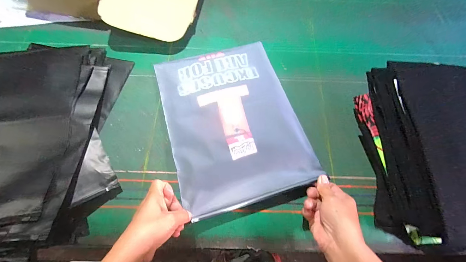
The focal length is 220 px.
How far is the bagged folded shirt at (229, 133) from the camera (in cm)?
43.2
